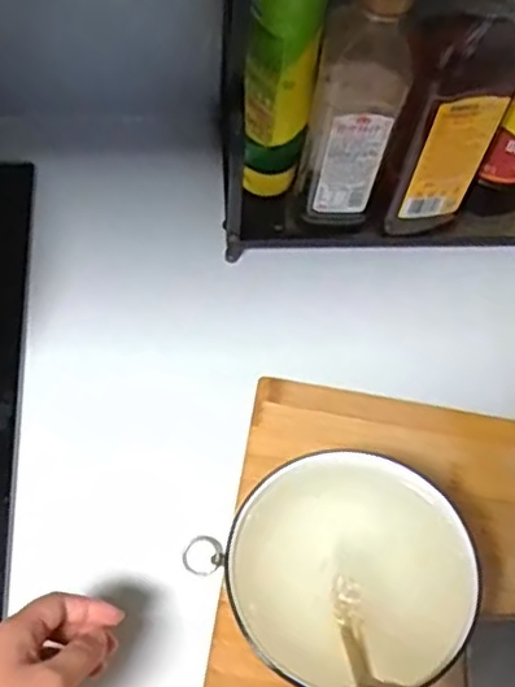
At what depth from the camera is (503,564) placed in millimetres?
548

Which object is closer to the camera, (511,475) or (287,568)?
(287,568)

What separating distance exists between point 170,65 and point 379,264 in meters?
0.244

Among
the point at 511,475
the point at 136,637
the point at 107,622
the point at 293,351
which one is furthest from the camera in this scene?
the point at 293,351

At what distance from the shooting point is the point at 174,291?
67.2cm

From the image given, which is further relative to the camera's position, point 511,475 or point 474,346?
point 474,346

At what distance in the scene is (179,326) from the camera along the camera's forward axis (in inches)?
26.62

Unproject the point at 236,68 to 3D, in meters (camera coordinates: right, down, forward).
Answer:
(-0.015, -0.197, 0.565)

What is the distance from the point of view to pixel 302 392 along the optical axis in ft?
1.969

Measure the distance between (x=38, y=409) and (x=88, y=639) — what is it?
238 millimetres

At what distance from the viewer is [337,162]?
59.8cm

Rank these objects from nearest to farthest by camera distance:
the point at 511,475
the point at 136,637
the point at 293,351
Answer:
the point at 136,637 < the point at 511,475 < the point at 293,351

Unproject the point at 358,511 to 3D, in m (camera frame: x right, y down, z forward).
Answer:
(0.064, 0.107, 0.491)

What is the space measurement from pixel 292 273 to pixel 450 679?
351 millimetres

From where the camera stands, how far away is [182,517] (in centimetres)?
65.9

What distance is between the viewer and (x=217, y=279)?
67.6cm

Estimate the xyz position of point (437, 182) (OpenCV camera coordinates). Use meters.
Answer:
(0.140, -0.125, 0.614)

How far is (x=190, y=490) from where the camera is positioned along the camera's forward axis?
0.665m

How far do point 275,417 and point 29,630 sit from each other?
245 millimetres

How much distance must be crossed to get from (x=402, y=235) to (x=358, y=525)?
288 mm

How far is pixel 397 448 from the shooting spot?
584mm

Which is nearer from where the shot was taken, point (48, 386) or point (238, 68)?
point (238, 68)

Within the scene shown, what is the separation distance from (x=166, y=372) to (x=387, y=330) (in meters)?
0.202
